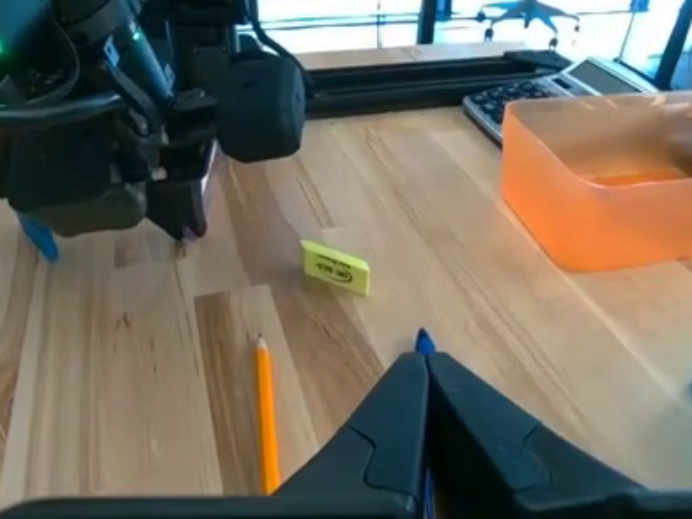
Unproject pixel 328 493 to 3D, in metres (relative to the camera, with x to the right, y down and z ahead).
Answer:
(-0.002, 0.023, 0.057)

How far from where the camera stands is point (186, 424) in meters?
0.266

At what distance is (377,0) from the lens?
3188 millimetres

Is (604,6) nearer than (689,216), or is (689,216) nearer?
(689,216)

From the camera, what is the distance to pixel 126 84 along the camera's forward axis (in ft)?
0.801

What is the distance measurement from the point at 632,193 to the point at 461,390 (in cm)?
28.7

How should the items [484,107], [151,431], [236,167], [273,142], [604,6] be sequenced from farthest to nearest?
[604,6] > [484,107] > [236,167] > [273,142] > [151,431]

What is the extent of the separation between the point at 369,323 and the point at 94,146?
16.3 cm

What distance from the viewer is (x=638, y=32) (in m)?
3.425

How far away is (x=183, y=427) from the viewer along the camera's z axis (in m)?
0.264

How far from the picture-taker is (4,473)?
0.245 meters

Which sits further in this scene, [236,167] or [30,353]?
[236,167]

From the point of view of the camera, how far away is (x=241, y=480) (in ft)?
0.797

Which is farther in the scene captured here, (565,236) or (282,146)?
(565,236)

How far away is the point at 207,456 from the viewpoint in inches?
9.94

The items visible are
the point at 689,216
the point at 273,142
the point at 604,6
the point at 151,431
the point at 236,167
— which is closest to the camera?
the point at 151,431

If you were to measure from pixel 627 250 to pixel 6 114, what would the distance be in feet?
1.100

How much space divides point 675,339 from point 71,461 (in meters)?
0.315

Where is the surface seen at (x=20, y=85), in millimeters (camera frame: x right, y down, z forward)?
(-110, -59, 201)

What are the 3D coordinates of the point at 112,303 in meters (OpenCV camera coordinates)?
(-0.132, 0.025, 0.331)

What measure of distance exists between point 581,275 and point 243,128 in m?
0.225

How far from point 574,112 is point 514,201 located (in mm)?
87

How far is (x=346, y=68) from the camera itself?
0.585 meters
